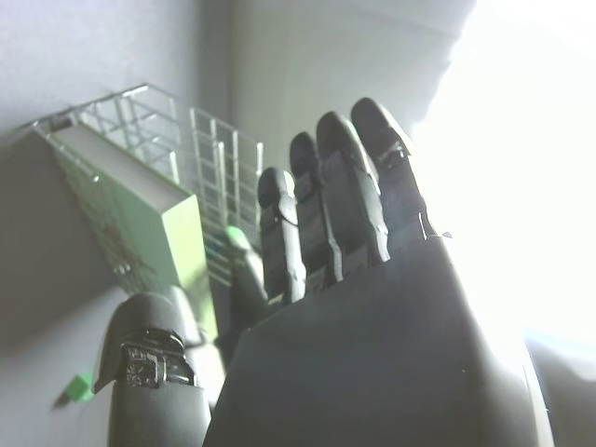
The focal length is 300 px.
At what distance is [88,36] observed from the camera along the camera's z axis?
24.3cm

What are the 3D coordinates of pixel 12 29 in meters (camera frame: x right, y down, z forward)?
(-0.211, -0.141, 0.201)

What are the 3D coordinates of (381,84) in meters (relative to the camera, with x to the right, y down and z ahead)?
(0.078, -0.174, 0.356)

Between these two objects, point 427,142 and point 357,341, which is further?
point 427,142

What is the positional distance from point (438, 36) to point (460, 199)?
22.2 centimetres

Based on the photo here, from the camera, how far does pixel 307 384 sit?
7.3 centimetres

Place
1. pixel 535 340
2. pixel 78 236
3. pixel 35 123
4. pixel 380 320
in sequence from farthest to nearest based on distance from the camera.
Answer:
pixel 535 340, pixel 78 236, pixel 35 123, pixel 380 320

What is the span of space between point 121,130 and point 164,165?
0.07 metres

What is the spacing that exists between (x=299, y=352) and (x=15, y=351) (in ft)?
1.34

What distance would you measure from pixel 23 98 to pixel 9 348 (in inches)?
10.27

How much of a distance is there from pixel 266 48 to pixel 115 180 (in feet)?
0.84

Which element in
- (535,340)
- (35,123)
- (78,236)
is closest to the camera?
(35,123)

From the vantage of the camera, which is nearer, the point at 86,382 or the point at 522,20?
the point at 522,20

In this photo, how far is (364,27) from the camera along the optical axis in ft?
1.07

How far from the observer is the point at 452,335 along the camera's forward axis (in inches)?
2.27

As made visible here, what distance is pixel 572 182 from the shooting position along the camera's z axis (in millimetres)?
383

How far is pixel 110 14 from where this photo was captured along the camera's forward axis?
24.9 cm

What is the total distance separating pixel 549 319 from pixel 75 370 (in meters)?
0.82

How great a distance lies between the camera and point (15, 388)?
1.101 feet

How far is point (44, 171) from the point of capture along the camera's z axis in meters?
0.27

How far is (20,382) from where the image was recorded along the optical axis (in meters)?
0.34

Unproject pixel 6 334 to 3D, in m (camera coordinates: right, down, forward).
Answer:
(-0.315, 0.105, 0.298)
